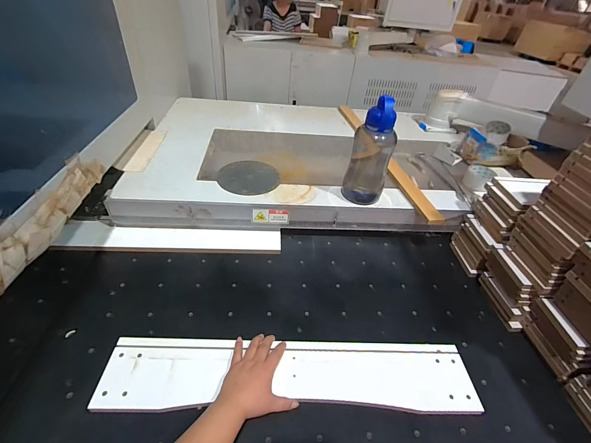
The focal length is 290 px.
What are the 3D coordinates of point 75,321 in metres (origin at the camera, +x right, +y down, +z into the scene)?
(-0.449, 0.203, 0.598)

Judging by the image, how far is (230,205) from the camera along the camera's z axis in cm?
75.0

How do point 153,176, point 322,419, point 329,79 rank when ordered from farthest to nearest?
point 329,79 > point 153,176 > point 322,419

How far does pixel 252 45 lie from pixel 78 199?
1.91 meters

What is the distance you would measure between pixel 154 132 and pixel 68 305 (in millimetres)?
600

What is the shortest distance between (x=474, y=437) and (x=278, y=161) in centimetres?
77.9

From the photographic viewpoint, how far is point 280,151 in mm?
984

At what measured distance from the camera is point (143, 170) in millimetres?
818

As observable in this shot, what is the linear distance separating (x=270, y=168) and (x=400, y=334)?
558 mm

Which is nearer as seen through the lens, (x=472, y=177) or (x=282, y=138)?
(x=472, y=177)

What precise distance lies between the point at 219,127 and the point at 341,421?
37.15 inches

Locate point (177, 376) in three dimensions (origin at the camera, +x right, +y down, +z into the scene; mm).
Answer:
(-209, 274, 518)

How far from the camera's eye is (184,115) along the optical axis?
3.642ft

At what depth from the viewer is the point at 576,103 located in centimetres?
92.9

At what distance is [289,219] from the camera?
0.78 metres

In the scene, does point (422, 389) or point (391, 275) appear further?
point (391, 275)

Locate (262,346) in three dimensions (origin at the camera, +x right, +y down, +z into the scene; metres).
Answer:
(-0.062, 0.233, 0.549)

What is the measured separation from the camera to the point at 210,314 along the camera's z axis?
0.63 meters

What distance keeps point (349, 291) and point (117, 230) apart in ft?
2.04

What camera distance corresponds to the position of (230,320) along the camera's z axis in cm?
62.1

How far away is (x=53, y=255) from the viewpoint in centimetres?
69.7

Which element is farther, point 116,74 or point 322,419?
point 116,74

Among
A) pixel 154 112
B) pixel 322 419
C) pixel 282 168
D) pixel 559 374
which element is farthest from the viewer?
pixel 154 112
